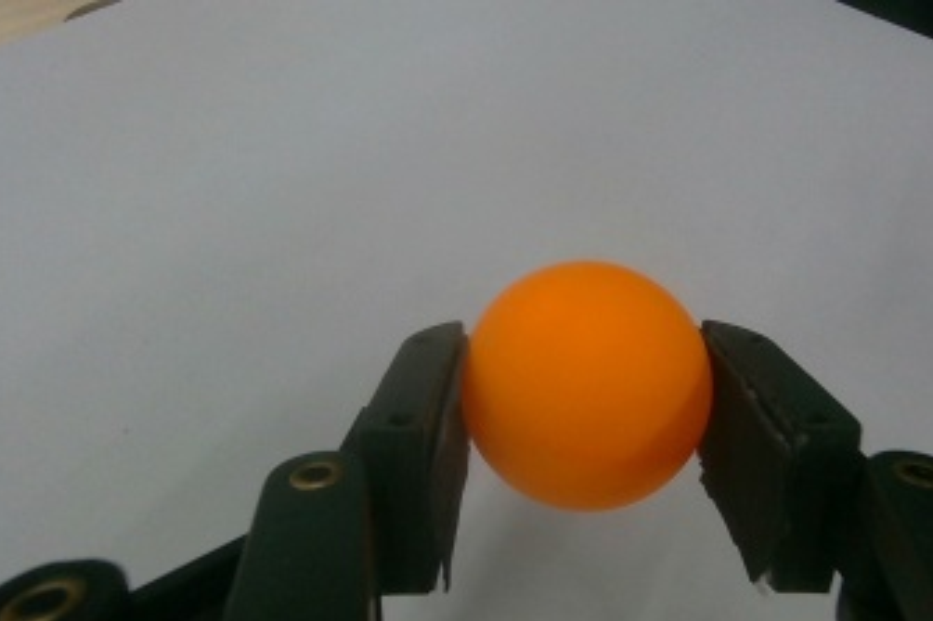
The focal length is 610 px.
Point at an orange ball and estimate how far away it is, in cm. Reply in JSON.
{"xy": [586, 377], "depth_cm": 7.1}
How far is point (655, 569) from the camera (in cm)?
14.5
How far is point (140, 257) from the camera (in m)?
0.17
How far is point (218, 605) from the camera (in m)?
0.06
